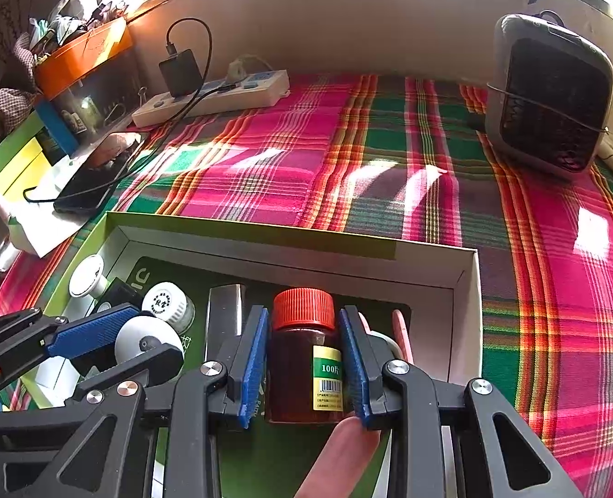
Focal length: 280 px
the red ribbed cap at (303, 309) depth value (millimeters): 112
measured depth of the surface at (347, 261) (millimeters): 138
lens-to-surface at (255, 71) distance (millimeters): 353
depth reading for the surface at (377, 148) (millimeters): 226
estimated depth of the surface at (137, 59) (millimeters): 425
deeper object, the surface at (444, 404) vs the surface at (278, 452): surface at (278, 452)
